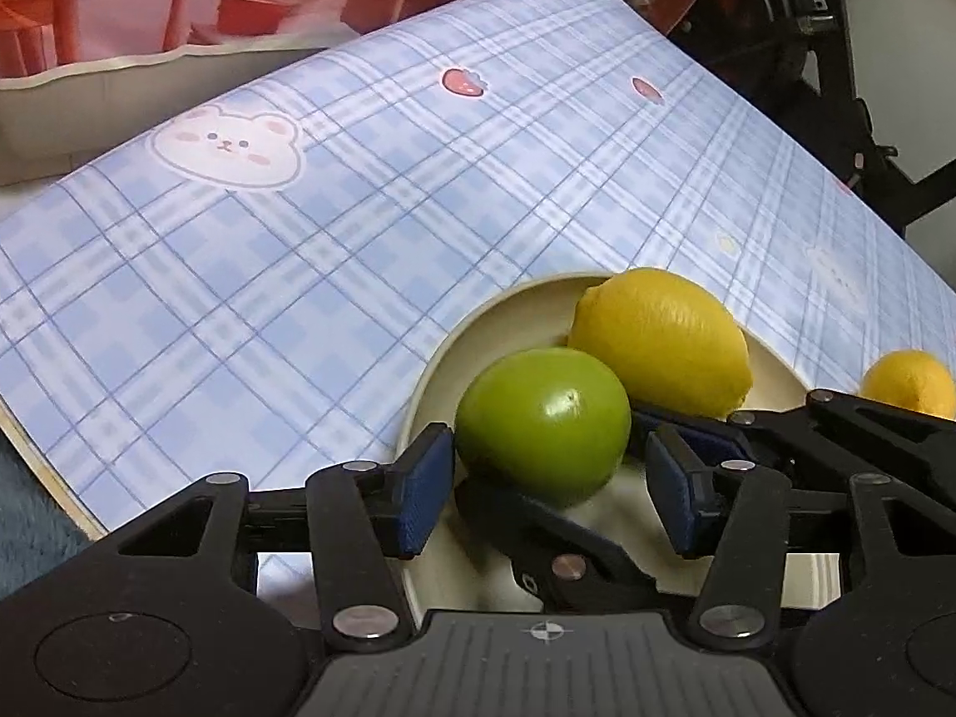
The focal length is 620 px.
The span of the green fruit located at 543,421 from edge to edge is four centimetres.
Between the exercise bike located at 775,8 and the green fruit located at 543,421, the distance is one hundred twenty centimetres.
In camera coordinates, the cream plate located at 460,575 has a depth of fifteen centimetres.
